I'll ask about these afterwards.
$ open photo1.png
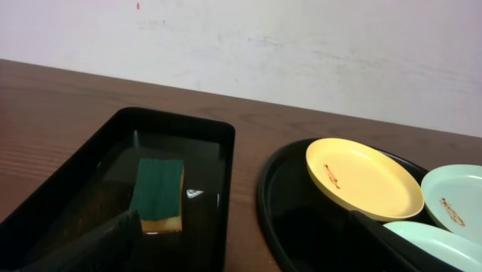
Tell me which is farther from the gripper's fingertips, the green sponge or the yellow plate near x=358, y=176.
yellow plate
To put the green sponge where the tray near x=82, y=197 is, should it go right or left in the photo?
left
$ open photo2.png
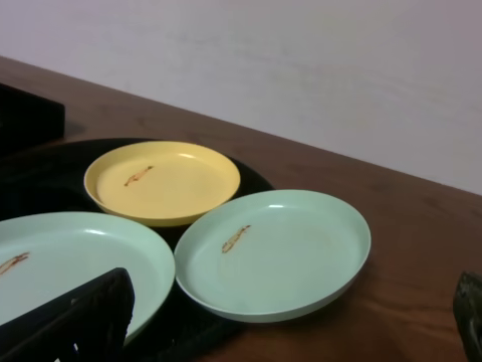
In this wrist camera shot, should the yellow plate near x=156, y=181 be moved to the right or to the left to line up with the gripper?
right
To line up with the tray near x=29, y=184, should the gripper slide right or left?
left
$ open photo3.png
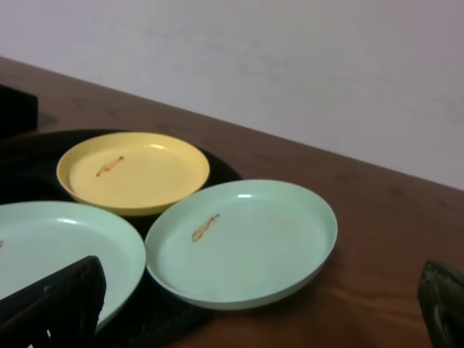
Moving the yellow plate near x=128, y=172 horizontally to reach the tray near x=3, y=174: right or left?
left
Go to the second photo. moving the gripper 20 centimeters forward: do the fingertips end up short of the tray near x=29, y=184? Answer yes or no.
Yes
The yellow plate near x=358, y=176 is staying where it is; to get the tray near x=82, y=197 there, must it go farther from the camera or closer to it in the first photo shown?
farther
